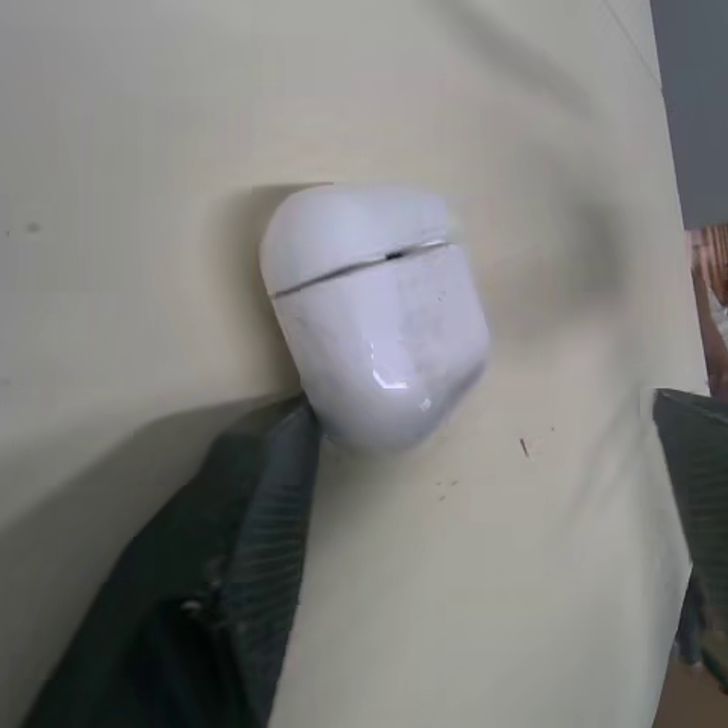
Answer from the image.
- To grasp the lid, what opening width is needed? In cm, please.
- Approx. 1.2 centimeters.
